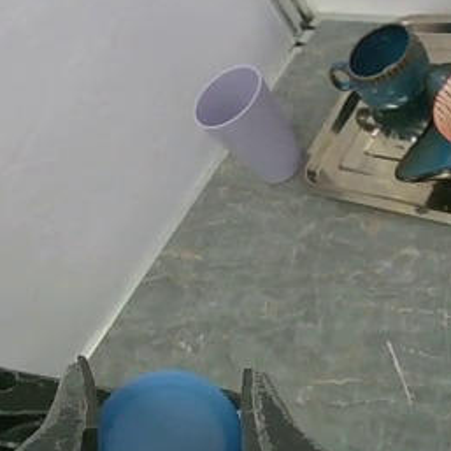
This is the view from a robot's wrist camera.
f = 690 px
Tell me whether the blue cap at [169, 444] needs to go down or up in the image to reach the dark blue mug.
up
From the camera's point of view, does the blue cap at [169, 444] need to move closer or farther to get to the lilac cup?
farther
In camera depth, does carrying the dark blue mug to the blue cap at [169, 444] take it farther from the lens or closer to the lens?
closer
